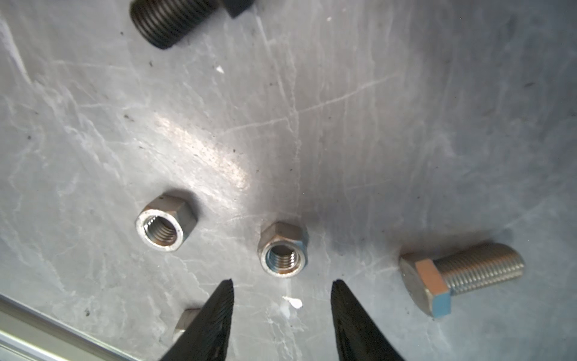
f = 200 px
Query: Seen by the camera, which item is not farther right, the hex-head bolt @ <462, 274> or the silver nut @ <283, 251>?
Result: the silver nut
Query: From the wrist camera's view, which side of the hex-head bolt @ <462, 274> faces away from the gripper: left or right?
Result: right
